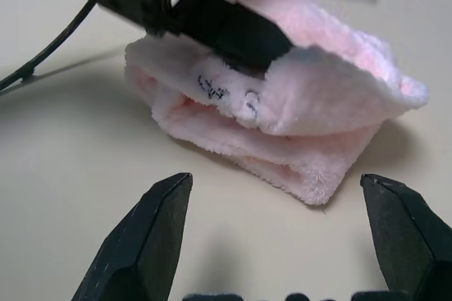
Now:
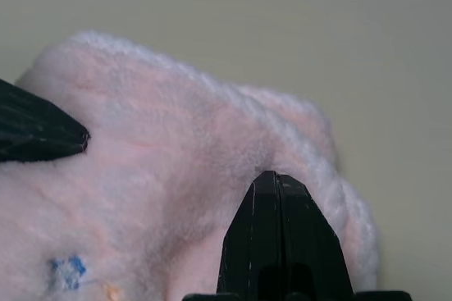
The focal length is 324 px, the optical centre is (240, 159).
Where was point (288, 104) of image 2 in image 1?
[369, 36]
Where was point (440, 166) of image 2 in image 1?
out of view
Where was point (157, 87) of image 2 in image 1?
[290, 13]
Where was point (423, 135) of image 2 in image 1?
out of view
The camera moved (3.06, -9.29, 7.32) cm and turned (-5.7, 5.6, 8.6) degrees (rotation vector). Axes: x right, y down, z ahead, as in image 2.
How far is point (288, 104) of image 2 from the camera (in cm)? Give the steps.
Same point in image 1: (369, 36)
Lens distortion: small
With the camera's turn undone = (369, 36) rotated by (5.7, -5.6, -8.6) degrees = (316, -14)
Disparity in y = -14 - 104 = -118 px
Pixels from centre = -14 - 159 = -173 px
Depth = (focal length * move down - pixels from centre * move ahead) / disparity = (324 * (-9.29) - (-173) * 7.32) / (-118) = (-3009.96 - (-1266.36)) / (-118) = -1743.6 / (-118) = 14.8 cm
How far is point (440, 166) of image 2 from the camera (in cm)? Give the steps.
Same point in image 1: out of view, so can't triangulate
Depth ~ 17.1 cm
